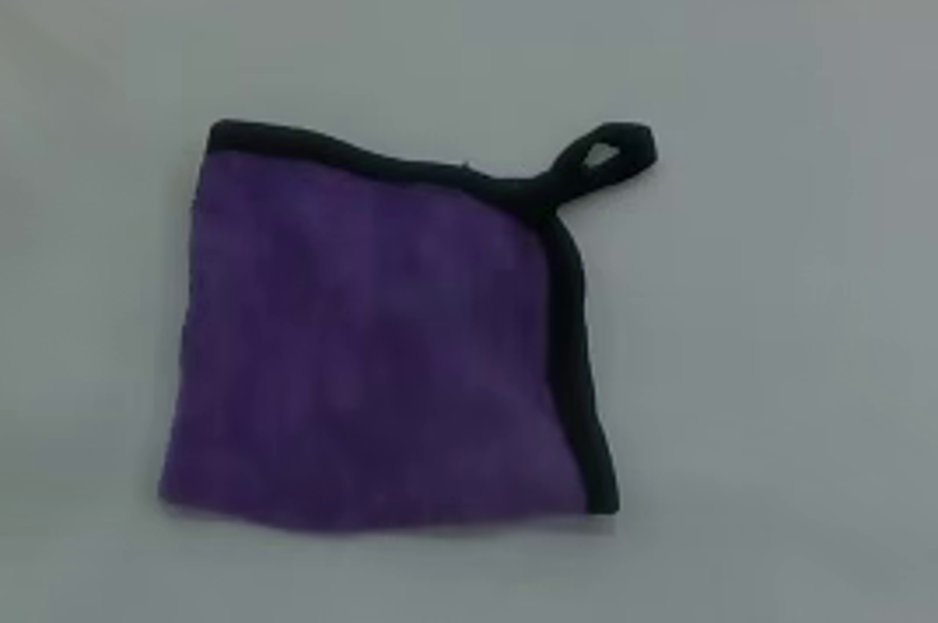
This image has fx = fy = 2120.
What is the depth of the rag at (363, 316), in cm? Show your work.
Physical span ≈ 10.7 cm
Edges: (190, 297), (587, 341)
Apparent span = sqrt((587 - 190)^2 + (341 - 297)^2) = 399 px
Depth = focal length * physical span / apparent span = 2120 * 10.7 / 399 = 56.9 cm
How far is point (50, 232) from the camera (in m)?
0.594
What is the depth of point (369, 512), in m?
0.544
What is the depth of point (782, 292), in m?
0.584
